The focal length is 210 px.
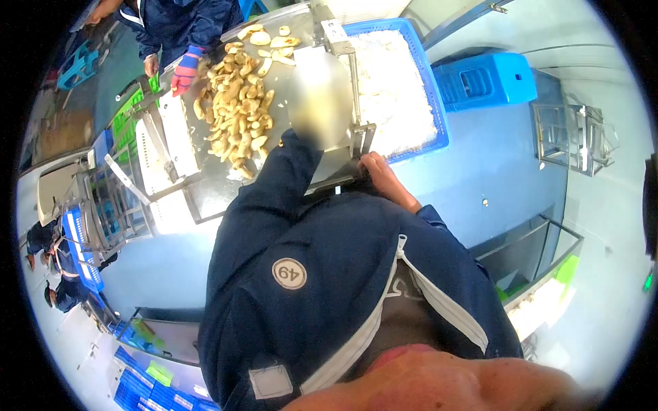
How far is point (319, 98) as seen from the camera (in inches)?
18.67

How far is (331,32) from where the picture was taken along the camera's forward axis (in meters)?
0.264

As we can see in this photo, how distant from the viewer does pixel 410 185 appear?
1474 mm

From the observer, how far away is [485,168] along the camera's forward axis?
1.340m

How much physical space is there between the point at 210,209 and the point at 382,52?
0.850 metres

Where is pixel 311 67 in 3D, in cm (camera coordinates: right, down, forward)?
(-7.9, -36.7, 46.3)

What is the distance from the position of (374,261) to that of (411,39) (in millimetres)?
855

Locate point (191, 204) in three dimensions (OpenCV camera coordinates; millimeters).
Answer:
(-508, -7, 584)

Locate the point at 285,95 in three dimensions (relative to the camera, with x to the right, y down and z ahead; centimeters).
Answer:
(-15.5, -30.9, 51.3)

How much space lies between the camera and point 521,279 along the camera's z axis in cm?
159.3

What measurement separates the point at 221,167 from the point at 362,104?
53.0 centimetres

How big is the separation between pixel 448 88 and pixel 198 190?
1.306 metres

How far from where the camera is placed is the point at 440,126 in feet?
2.443

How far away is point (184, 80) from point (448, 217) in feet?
6.035

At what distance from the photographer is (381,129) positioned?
75.6 cm

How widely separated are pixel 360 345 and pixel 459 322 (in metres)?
0.082

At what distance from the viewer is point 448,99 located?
101.7cm

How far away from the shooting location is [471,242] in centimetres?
157.6
